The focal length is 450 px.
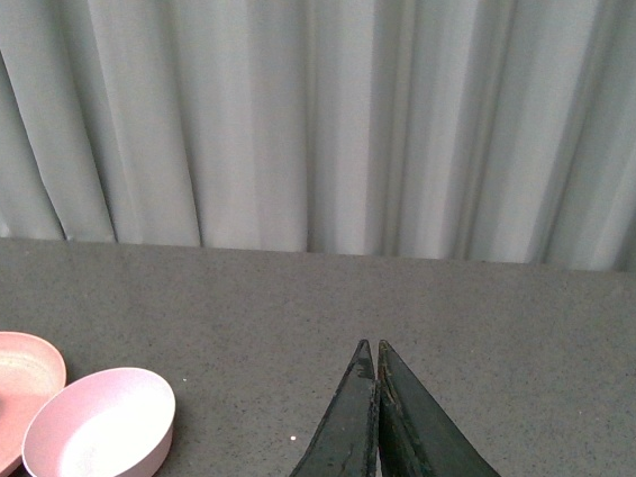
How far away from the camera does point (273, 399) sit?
0.457 metres

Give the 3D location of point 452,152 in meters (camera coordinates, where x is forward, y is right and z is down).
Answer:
(0.639, 0.192, -0.123)

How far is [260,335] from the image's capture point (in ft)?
1.794

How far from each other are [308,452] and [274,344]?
0.477 m

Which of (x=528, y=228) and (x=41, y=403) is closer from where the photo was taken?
(x=41, y=403)

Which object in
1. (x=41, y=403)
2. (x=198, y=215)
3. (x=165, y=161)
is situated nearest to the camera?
(x=41, y=403)

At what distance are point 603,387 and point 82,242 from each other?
2.540 feet

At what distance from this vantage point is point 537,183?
0.651m

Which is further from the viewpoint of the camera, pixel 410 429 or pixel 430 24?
pixel 430 24

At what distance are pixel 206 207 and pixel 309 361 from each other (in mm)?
337

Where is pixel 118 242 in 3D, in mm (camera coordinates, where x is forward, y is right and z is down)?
(762, -338, 7)

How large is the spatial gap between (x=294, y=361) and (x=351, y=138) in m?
0.321

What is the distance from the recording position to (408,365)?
0.501 m

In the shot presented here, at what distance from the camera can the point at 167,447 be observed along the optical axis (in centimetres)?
38.5

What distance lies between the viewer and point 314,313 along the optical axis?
58.6cm

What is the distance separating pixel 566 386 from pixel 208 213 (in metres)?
0.556

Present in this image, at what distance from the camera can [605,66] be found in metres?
0.602

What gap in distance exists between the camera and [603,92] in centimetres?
61.8

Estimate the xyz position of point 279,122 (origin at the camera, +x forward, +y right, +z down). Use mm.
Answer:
(626, -53, -161)

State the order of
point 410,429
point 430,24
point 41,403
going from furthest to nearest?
point 430,24 → point 41,403 → point 410,429

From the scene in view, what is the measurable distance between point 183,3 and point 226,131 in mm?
165

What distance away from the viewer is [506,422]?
0.431 meters

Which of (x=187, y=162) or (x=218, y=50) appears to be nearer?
(x=218, y=50)
